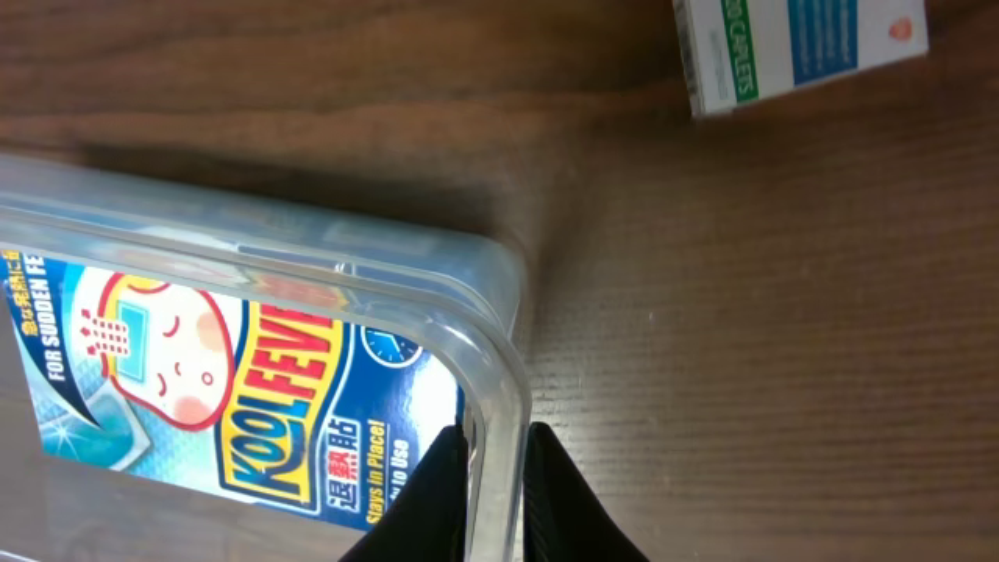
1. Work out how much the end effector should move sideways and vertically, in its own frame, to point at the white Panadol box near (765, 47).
Right 6.5 centimetres / up 7.2 centimetres
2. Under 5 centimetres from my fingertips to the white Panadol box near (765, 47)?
No
